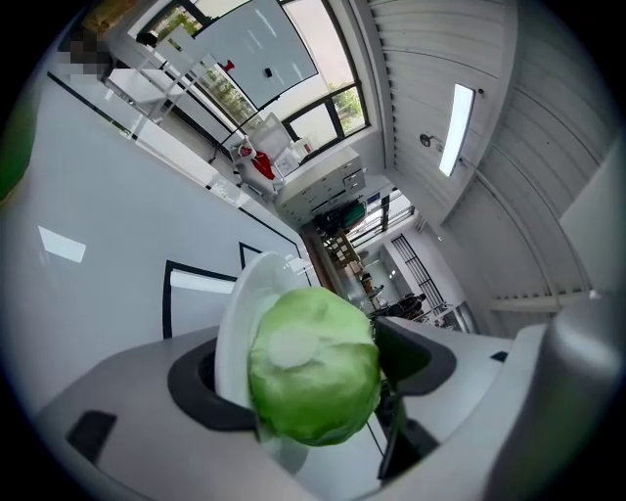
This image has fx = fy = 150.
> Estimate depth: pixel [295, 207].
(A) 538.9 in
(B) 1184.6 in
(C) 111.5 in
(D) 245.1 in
C
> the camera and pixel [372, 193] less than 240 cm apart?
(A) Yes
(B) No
B
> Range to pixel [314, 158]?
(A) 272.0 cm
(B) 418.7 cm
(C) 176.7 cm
A
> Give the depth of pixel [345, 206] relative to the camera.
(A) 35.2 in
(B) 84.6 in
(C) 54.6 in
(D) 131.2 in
D
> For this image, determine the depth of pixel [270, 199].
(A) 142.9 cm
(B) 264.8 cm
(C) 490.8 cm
B
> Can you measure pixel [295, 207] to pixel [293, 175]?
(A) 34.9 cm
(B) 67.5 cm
B
